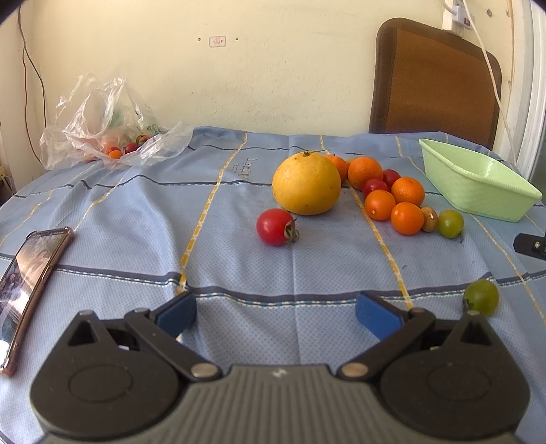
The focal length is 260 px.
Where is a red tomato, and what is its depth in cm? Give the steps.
Location: (275, 224)
Opposite edges: (257, 232), (294, 221)
Size in pixels = √((294 - 257)² + (232 - 221)²) = 39 px
Real size ≈ 2.9 cm
Distance from the camera = focal length × real size / size in pixels = 260 × 2.9 / 39 = 19.3 cm
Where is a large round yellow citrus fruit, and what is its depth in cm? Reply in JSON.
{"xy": [306, 181], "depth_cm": 20.7}
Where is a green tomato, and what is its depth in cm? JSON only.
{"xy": [450, 219], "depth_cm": 19.9}
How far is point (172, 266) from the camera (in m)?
0.17
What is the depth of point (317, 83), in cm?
44.6
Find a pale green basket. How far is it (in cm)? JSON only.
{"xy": [476, 184], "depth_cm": 21.7}
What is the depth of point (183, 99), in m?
0.46
